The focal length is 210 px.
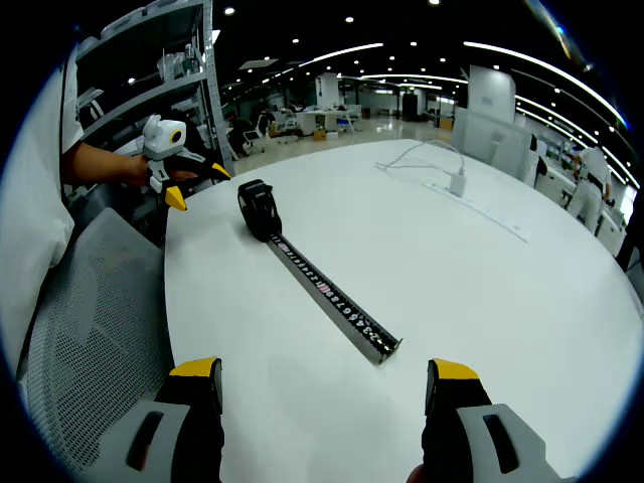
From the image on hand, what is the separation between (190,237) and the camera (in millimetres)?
365

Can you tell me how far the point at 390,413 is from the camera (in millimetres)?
133

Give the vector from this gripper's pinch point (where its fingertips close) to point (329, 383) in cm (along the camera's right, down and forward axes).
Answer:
(0.0, 4.7, 3.3)

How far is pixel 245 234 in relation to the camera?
0.34m

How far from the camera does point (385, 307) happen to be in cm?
21.1

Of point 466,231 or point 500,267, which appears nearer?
point 500,267

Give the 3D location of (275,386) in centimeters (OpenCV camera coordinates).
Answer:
(-4.3, 11.5, 15.8)

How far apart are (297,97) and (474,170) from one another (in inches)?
229.46

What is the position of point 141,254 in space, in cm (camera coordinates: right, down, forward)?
(-33.6, -0.3, 28.5)

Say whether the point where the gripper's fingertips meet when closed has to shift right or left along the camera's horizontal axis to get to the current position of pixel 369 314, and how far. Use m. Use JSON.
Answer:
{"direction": "right", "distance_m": 0.041}

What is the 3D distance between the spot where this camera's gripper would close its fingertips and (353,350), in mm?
63

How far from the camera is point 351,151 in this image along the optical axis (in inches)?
24.73

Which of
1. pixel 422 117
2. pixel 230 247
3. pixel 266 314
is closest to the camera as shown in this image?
pixel 266 314

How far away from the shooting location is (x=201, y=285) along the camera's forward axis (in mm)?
250

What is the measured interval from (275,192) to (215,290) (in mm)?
278

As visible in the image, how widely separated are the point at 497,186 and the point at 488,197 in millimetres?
125

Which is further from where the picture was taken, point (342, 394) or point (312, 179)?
point (312, 179)

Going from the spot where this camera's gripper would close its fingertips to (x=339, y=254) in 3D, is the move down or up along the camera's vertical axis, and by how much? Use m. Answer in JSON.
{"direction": "up", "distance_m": 0.064}

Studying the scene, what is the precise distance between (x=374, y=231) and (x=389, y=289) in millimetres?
104

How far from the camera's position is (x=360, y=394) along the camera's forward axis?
148mm

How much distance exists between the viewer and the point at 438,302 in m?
0.21

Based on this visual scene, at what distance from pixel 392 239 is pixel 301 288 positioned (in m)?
0.14

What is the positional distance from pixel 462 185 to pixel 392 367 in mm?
413

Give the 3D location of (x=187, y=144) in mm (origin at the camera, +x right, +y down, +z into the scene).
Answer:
(-685, -557, 798)

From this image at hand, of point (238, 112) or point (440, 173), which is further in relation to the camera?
point (238, 112)

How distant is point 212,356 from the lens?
0.584 feet

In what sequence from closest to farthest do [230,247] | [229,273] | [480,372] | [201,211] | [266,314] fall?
[480,372]
[266,314]
[229,273]
[230,247]
[201,211]
